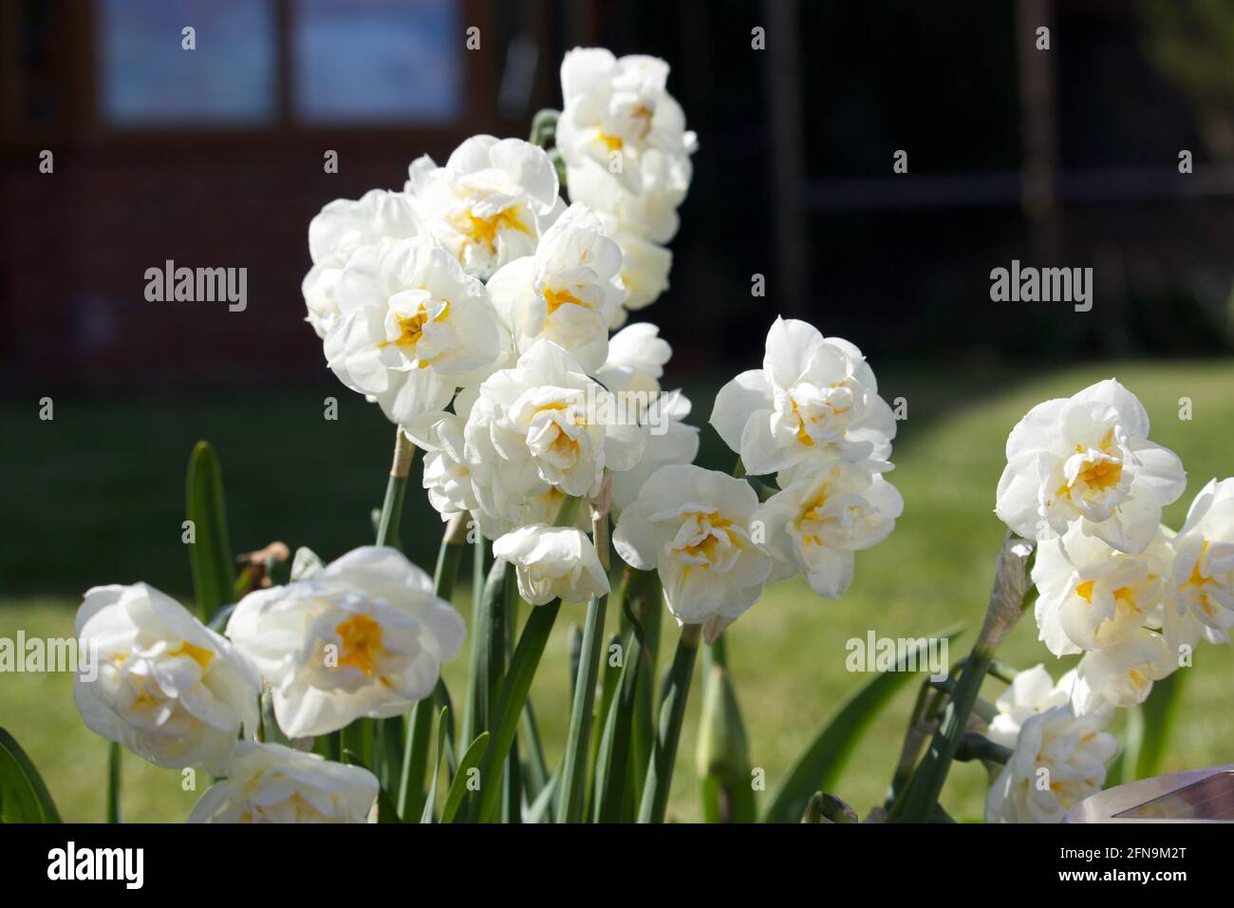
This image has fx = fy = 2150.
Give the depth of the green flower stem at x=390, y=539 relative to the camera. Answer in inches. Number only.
18.6
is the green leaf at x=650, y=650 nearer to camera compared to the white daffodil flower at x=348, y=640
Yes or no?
No
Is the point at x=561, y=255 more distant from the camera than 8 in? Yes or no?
Yes
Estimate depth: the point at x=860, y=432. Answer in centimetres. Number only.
39.1
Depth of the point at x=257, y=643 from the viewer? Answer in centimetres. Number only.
36.1
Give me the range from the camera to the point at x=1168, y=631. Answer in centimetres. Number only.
39.7
